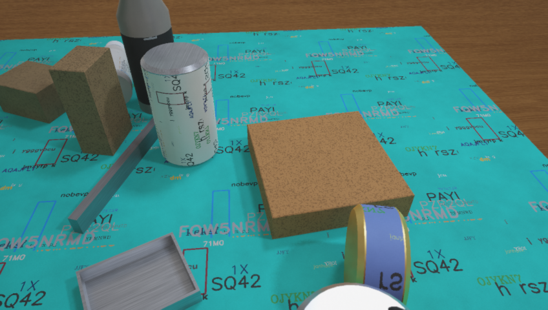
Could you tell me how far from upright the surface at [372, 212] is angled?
approximately 70 degrees

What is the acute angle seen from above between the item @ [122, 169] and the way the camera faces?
approximately 14 degrees

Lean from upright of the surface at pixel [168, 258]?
approximately 90 degrees

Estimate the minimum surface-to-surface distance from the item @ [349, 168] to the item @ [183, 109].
approximately 3 cm

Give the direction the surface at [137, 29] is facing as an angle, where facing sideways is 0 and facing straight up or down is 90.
approximately 0 degrees

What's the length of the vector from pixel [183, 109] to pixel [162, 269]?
approximately 15 cm

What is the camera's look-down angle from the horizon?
approximately 41 degrees

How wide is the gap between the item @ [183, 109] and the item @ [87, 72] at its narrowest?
approximately 5 cm

